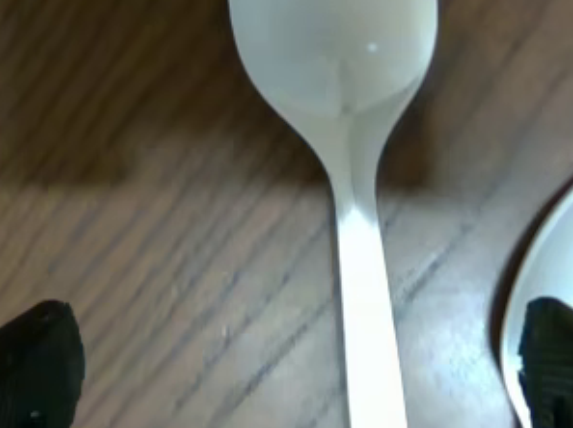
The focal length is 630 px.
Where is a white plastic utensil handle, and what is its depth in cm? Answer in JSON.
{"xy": [375, 374], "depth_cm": 13.2}
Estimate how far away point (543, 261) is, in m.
0.124
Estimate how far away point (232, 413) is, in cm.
13.6
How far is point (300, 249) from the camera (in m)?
0.127
